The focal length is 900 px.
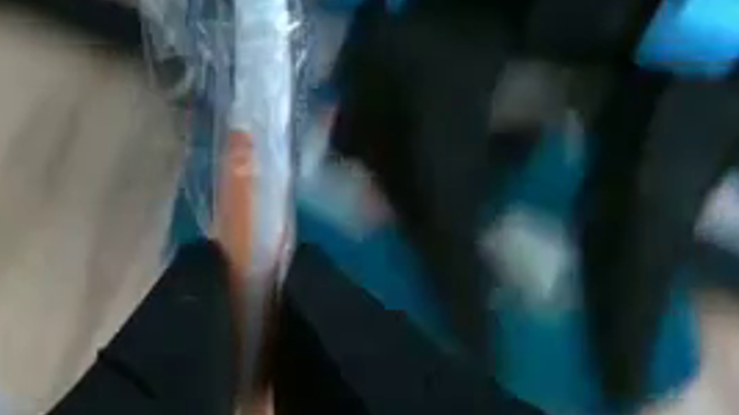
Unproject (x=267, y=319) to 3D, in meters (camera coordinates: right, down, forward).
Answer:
(-0.011, 0.012, 0.095)

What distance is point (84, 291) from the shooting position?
0.395m

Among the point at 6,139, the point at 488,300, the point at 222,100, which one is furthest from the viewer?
the point at 6,139

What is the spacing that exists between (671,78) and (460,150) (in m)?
0.052

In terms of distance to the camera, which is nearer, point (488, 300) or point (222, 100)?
point (222, 100)

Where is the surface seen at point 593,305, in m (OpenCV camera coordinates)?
(0.047, 0.021, 0.214)

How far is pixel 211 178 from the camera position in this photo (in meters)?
0.107

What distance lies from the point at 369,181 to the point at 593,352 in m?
0.061

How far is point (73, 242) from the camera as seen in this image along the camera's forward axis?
41.8 cm

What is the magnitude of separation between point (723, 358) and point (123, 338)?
0.562m

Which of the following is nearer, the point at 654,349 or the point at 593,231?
the point at 654,349

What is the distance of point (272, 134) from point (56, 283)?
0.317 meters

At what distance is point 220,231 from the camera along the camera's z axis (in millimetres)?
105

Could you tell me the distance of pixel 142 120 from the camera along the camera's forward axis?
0.530 m

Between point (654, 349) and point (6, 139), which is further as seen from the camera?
point (6, 139)

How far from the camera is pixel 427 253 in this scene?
0.204 m

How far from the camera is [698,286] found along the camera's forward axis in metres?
0.649

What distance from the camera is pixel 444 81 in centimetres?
20.5

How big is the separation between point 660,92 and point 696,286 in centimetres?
46.2

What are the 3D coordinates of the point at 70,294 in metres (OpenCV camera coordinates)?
(-0.133, 0.039, 0.389)

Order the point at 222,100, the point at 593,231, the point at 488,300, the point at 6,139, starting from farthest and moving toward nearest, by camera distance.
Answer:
the point at 6,139 > the point at 593,231 > the point at 488,300 > the point at 222,100

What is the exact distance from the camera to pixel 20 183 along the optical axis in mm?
434

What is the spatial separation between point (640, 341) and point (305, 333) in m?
0.129
